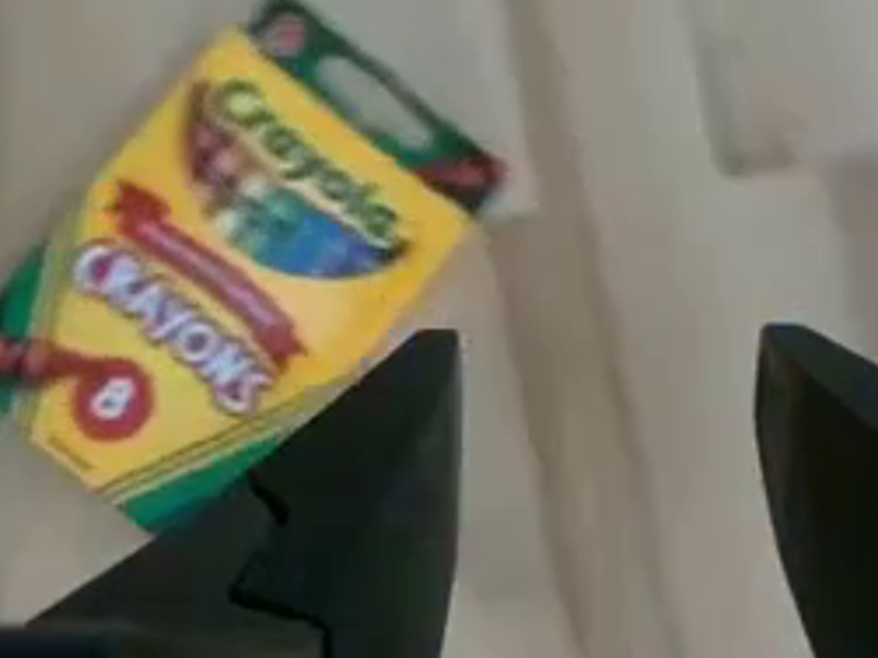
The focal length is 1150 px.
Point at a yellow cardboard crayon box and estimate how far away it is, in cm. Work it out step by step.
Position in the image: (204, 302)
Opposite edges: (65, 464), (393, 77)
Span in the image = sqrt((393 - 65)**2 + (464 - 77)**2) = 507 px
Physical span ~ 11.2 cm
Depth = focal length * physical span / span in the image = 1150 * 11.2 / 507 = 25.4 cm
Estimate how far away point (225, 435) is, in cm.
25.0
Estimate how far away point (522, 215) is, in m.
0.268
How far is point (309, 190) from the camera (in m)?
0.255
